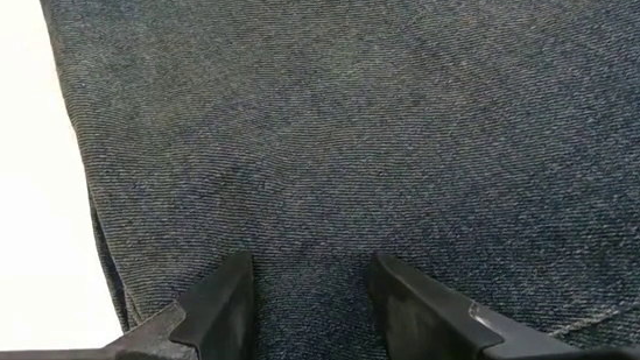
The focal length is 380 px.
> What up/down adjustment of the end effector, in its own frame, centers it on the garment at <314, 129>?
0.038 m up
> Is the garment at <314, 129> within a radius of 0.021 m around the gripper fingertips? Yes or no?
no
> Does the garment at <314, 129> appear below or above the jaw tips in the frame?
above
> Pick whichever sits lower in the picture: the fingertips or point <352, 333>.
point <352, 333>
